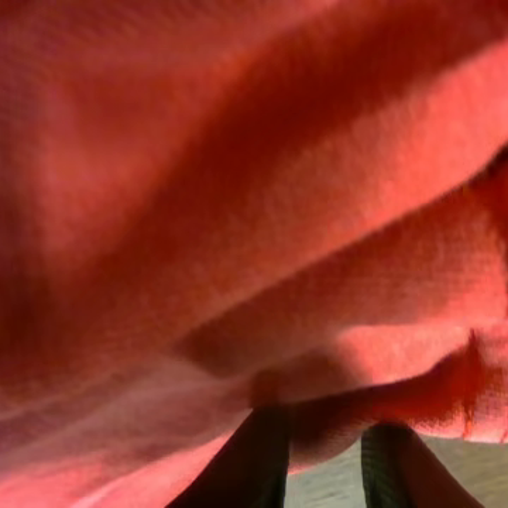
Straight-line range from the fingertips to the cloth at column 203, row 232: 0.06 metres.
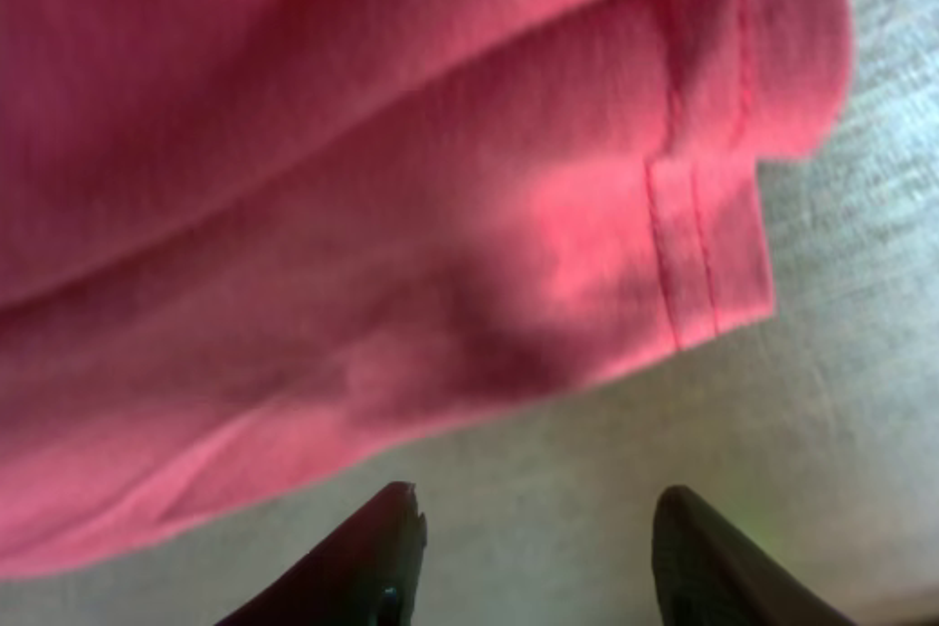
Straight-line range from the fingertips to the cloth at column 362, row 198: 0.06 metres.
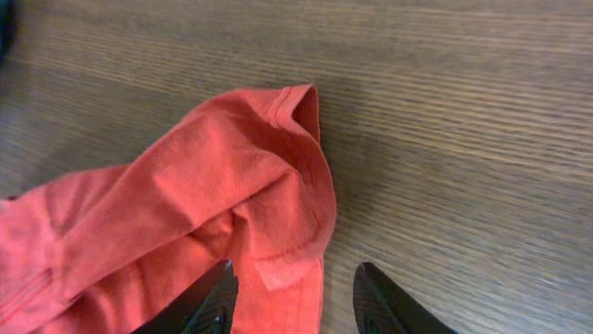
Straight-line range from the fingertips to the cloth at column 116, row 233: 0.08 metres.
